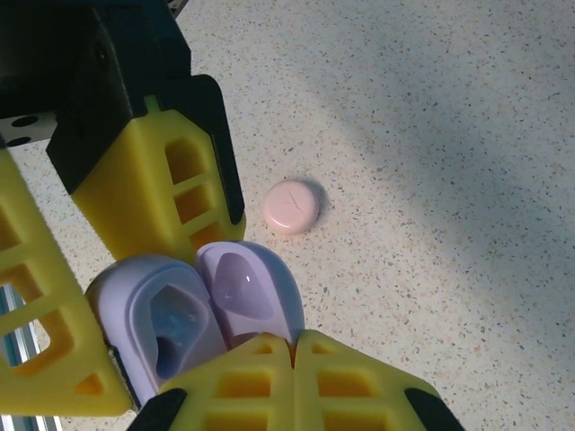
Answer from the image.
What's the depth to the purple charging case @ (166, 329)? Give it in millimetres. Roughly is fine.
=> 76 millimeters
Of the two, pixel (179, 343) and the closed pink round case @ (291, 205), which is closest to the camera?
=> pixel (179, 343)
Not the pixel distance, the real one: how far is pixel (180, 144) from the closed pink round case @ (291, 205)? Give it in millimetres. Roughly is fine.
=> 221 millimeters
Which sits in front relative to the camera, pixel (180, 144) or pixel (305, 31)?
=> pixel (180, 144)
